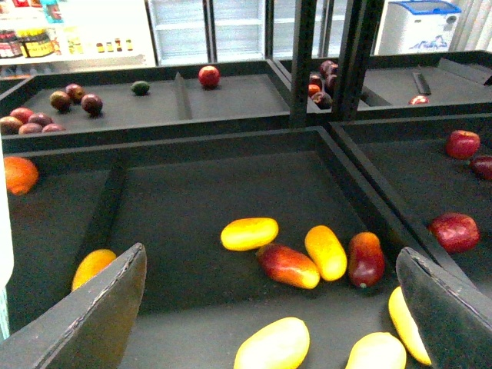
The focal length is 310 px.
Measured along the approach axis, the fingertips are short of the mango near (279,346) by 17.6 cm.
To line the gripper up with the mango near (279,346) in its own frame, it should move 3.7 cm to the right and 32.6 cm down.
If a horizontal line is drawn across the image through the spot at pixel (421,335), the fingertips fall above it.
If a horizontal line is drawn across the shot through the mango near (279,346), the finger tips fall above it.
